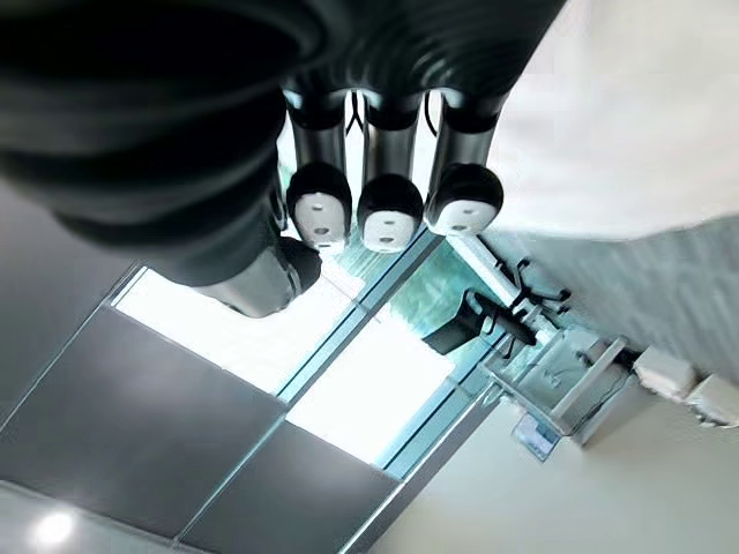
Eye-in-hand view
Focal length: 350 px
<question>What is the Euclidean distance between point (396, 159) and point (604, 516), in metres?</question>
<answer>2.973 m</answer>
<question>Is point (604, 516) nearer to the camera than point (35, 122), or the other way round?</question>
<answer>point (35, 122)</answer>
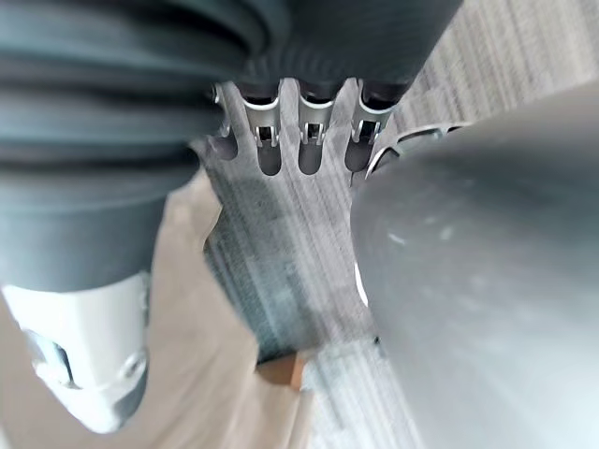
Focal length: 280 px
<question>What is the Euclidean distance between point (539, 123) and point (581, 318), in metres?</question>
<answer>0.073 m</answer>
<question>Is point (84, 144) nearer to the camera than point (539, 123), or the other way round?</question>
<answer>point (84, 144)</answer>
